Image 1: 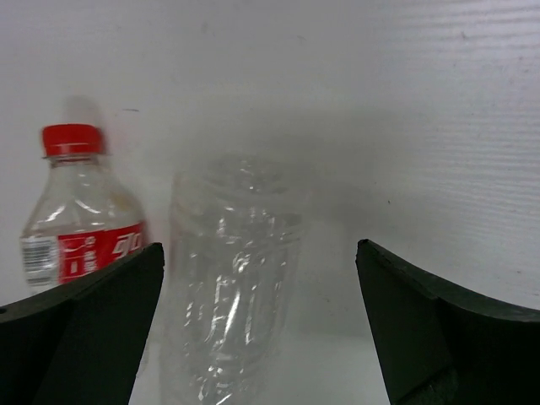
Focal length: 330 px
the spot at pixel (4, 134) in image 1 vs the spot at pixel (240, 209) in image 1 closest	spot at pixel (240, 209) in image 1
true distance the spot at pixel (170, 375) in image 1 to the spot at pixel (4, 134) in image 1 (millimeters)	219
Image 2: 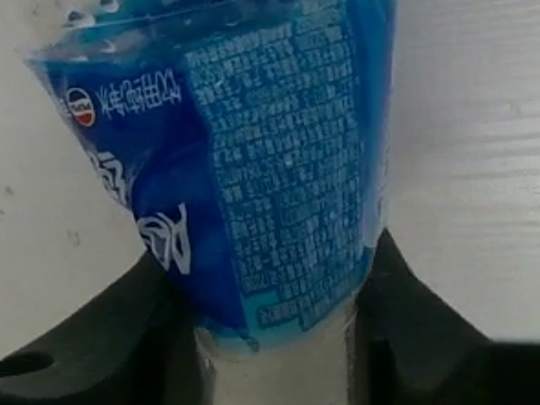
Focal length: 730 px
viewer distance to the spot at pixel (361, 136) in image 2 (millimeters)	95
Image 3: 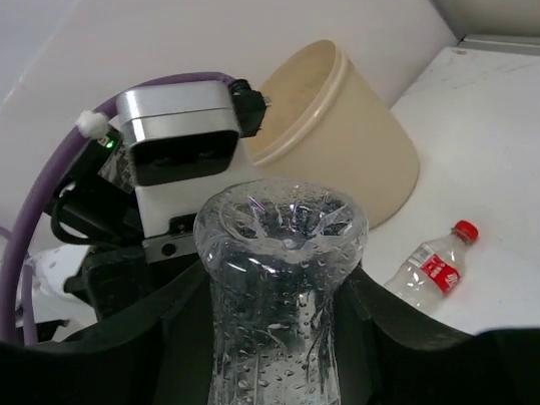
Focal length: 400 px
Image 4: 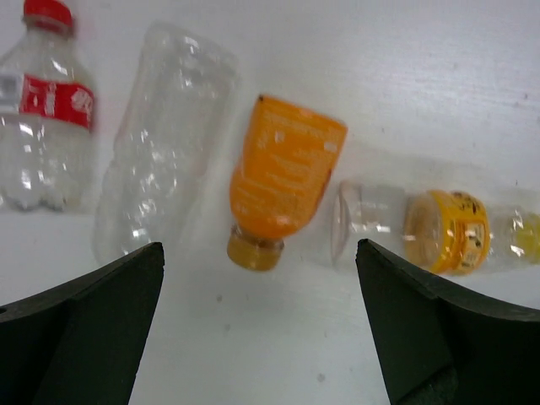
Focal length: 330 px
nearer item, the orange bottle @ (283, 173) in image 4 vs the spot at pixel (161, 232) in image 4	orange bottle @ (283, 173) in image 4
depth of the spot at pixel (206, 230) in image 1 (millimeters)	203
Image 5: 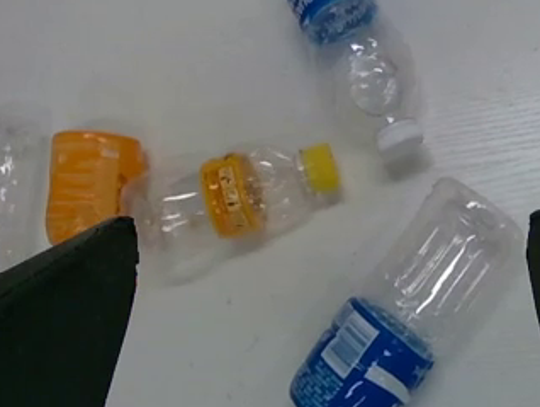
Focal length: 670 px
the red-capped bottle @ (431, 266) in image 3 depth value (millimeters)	473
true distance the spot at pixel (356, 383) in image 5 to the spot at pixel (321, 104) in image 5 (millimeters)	203
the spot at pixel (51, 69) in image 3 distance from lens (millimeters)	661
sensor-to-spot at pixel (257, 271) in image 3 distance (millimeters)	109
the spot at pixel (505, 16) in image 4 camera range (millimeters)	216
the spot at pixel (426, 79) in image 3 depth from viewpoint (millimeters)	761
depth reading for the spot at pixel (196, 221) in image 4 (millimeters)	272
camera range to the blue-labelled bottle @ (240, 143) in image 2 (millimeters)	88
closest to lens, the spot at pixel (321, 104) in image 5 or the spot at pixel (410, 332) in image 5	spot at pixel (410, 332) in image 5
